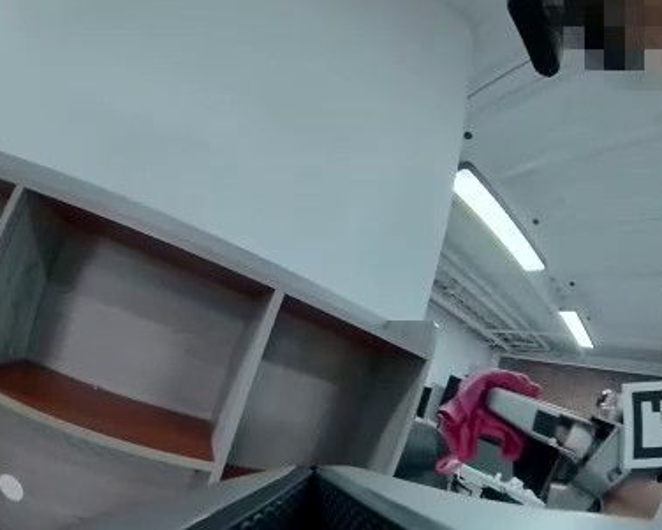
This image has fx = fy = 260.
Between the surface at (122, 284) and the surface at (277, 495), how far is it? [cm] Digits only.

38.0

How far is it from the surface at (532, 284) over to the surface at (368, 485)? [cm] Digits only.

349.6

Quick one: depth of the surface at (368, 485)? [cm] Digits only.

7.3

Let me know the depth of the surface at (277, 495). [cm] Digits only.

6.6

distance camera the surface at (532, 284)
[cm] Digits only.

269.7

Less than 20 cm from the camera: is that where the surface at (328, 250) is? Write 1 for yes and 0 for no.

0

